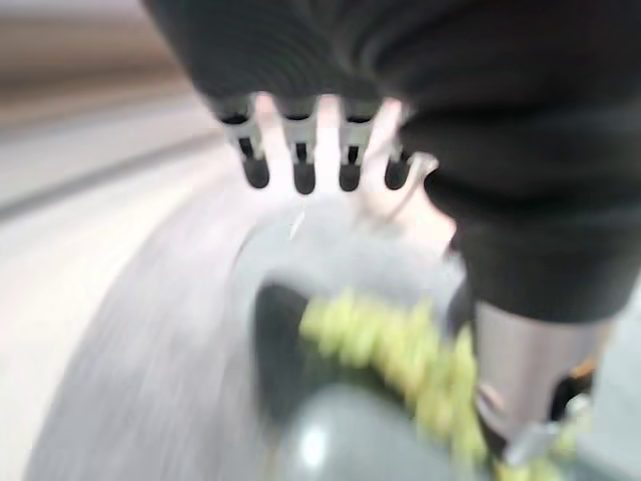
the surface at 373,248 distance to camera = 0.475 m
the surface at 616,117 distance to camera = 0.038 m
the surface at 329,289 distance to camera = 0.409 m
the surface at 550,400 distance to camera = 0.071 m
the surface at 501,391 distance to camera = 0.075 m
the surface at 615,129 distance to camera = 0.039 m
